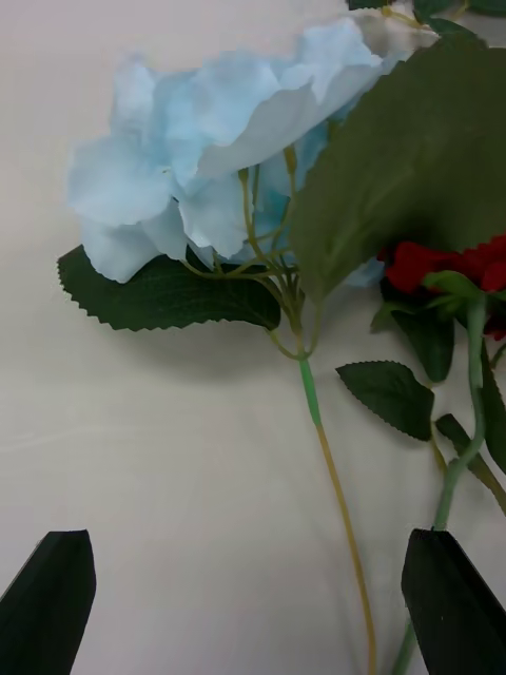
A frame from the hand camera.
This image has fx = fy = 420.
* **the red flower @ (x=443, y=264) distance to camera (centimeters):** 17
* **the spot at pixel (x=187, y=345) camera range (centimeters):** 21
* **depth diff the spot at pixel (x=245, y=621) - the spot at pixel (x=175, y=244) (centimeters):** 3
* **3D distance between the red flower @ (x=443, y=264) and the spot at pixel (x=245, y=621) (centimeters):** 19
* **camera-to-spot at pixel (x=235, y=517) distance (centimeters):** 20
* **the spot at pixel (x=359, y=287) camera range (centimeters):** 22
